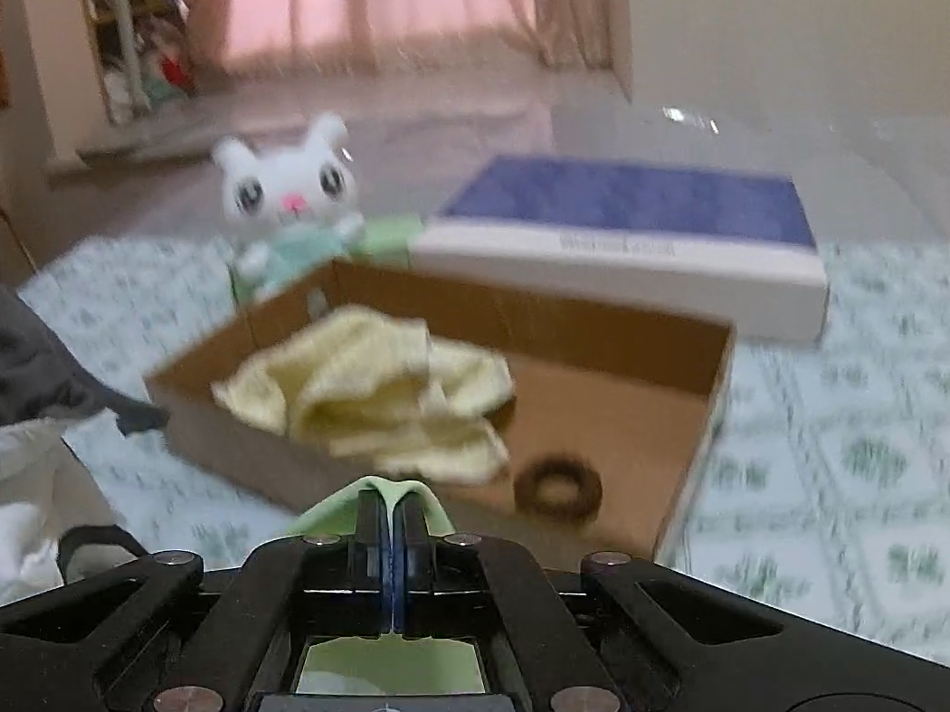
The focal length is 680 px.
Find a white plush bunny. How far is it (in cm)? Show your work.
Pixel: (294, 195)
Edge pixels: (228, 219), (355, 192)
Apparent size = √((355 − 228)² + (219 − 192)²) = 130 px
Actual size ≈ 11.6 cm
Depth = focal length × actual size / apparent size = 680 × 11.6 / 130 = 60.7 cm
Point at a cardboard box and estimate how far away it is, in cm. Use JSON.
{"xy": [691, 241], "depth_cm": 52.1}
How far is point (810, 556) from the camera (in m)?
0.301
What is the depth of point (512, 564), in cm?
9.1
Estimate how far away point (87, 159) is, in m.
1.601
